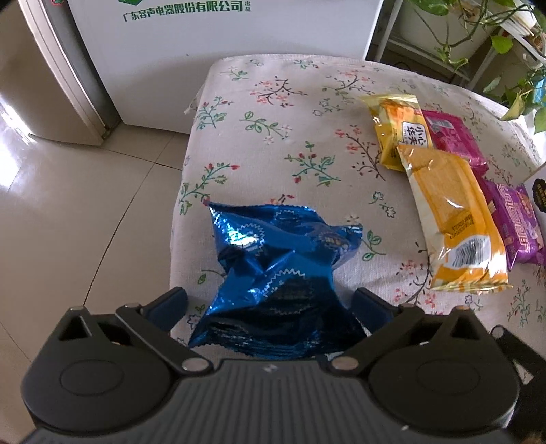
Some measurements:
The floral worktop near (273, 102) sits 215 millimetres from the camera.
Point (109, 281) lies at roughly 421 millimetres from the camera.
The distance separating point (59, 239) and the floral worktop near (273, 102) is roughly 570 millimetres.
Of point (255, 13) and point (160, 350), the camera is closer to point (160, 350).
